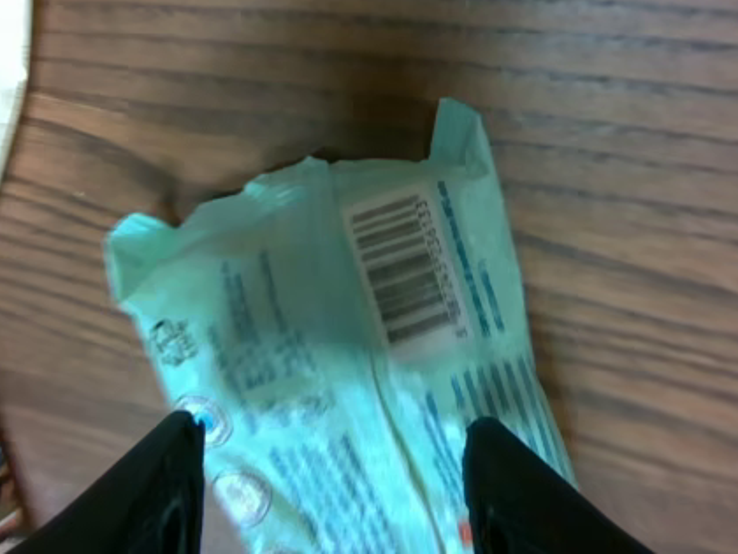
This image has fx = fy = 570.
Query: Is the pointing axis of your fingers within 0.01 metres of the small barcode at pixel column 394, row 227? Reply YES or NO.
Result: NO
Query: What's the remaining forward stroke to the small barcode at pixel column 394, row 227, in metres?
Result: approx. 0.027 metres
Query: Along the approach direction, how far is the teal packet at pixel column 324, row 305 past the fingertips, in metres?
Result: approx. 0.022 metres
